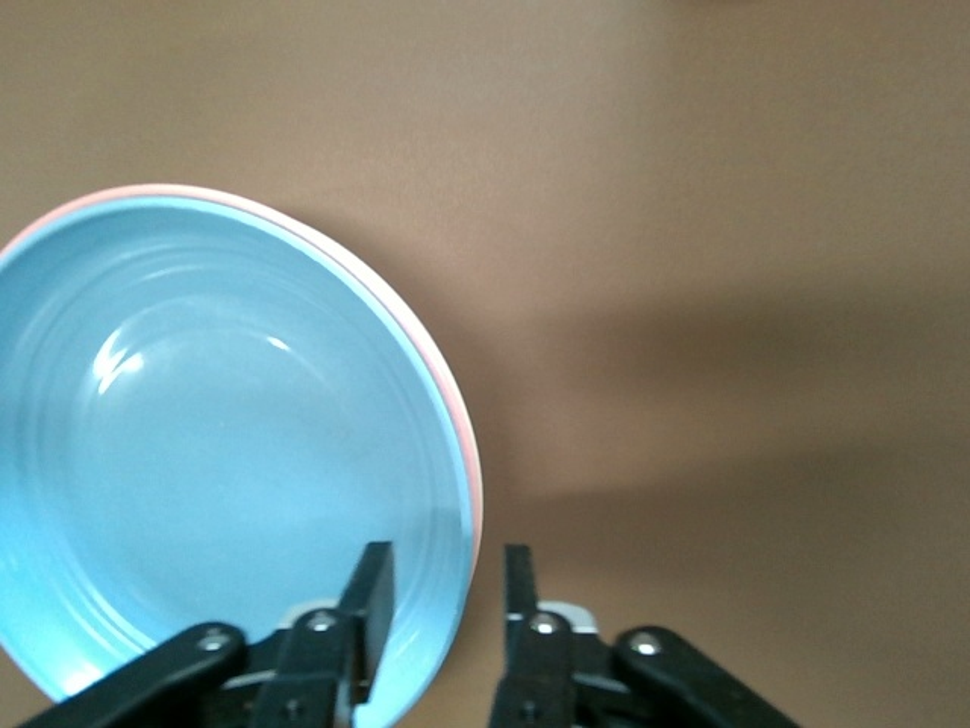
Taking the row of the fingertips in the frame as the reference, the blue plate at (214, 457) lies above it.
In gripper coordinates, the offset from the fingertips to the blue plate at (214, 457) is 9.3 cm to the left, 1.8 cm up and 6.3 cm forward.
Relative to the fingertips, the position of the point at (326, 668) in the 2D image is lower.
